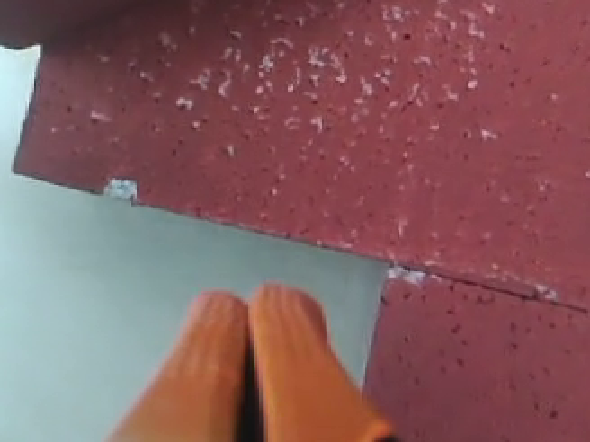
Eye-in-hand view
Q1. Gripper aimed at the brick at (513, 81), within 1.5 in? Yes or no?
A1. No.

Q2. Determine the axial distance between the fingertips and the brick at (513, 81). Give it in inches. Digits only.
A2. 5.5

